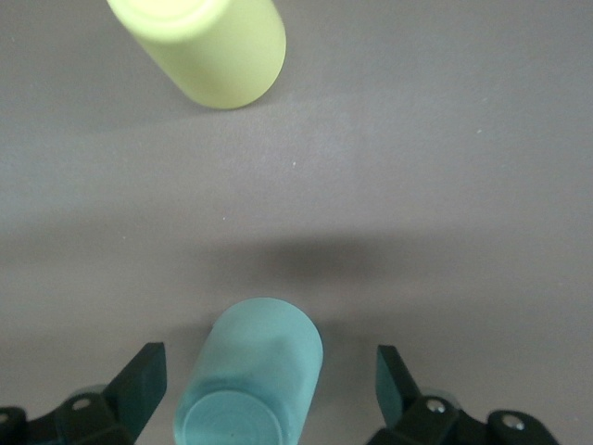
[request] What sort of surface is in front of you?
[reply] It is a plain, smooth grey surface with a few tiny light specks.
[request] From the camera's viewpoint, is pixel (454,39) closer in than the grey-green cup at (249,372)?
[reply] no
[request] how far away is pixel (306,243) from the camera in this shot
[reply] 0.227 metres.
[request] Let me know the depth of pixel (350,51).
[reply] It's 0.215 metres away.
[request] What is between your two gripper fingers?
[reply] A teal cup
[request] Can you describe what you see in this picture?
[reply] I see a yellow-green cup and a teal cup on a plain grey surface, with my two black gripper fingers reaching in at the bottom.
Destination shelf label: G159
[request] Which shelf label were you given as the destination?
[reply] The destination shelf label is G159.
